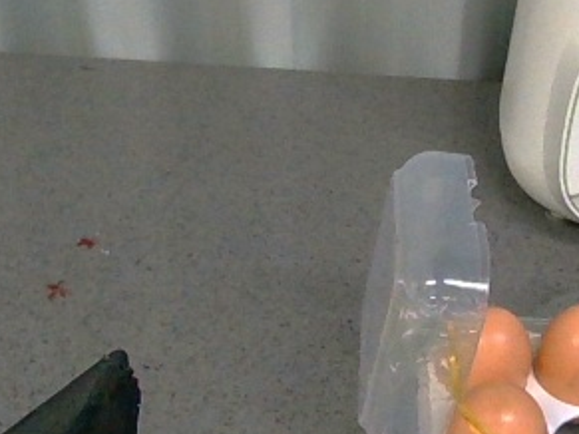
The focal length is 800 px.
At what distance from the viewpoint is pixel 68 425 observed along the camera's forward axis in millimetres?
86

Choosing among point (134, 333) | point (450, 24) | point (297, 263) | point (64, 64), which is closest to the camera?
point (134, 333)

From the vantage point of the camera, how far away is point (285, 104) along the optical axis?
69.7 centimetres

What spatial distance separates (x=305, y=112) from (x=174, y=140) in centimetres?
11.9

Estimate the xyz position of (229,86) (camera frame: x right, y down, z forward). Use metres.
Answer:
(-0.052, -0.118, 0.731)

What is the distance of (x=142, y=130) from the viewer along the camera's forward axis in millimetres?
648

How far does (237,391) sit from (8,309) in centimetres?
14.3

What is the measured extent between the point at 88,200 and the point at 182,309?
0.14 meters

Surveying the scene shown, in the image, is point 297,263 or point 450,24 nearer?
point 297,263

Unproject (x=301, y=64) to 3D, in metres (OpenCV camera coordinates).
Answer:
(0.012, -0.136, 0.712)

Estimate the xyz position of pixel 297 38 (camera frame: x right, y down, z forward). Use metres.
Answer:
(0.008, -0.156, 0.701)

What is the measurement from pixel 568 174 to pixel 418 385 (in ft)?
0.70

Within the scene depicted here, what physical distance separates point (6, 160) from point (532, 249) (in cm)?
37.8

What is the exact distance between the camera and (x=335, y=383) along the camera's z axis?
396 millimetres

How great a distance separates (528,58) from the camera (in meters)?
0.47

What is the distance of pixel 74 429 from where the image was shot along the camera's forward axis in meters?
0.09

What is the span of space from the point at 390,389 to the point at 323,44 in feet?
1.50

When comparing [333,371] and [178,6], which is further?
[178,6]

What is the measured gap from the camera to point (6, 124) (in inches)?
25.85

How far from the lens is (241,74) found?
2.470 feet

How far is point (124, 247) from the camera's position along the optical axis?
19.76 inches

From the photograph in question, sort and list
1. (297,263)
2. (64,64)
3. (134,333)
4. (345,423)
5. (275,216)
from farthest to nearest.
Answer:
(64,64) > (275,216) > (297,263) > (134,333) > (345,423)

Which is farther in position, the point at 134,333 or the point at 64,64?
the point at 64,64
